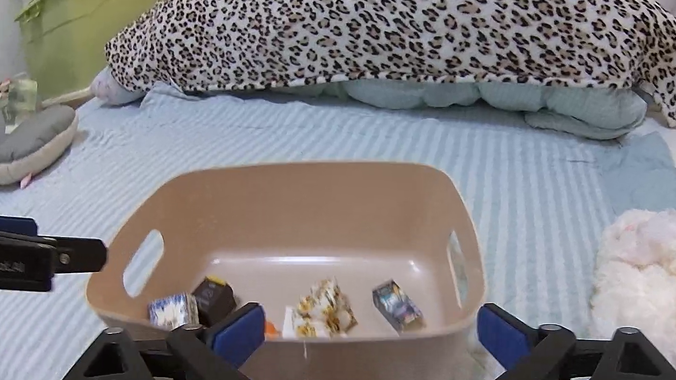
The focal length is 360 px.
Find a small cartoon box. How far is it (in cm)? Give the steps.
Position in the image: (397, 306)
Endpoints: (385, 318), (409, 298)
Span in the image = √((409 - 385)² + (318 - 298)²) = 31 px
Actual span ≈ 2.9 cm
Depth = focal length × actual span / span in the image = 360 × 2.9 / 31 = 33.7 cm
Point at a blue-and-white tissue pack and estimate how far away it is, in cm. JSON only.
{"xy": [172, 310], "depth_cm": 27.7}
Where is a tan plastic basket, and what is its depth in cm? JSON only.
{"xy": [302, 186], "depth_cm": 35.4}
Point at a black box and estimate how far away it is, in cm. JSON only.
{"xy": [215, 298], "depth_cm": 31.1}
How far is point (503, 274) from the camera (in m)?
0.369
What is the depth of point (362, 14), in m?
0.613
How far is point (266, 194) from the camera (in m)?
0.358
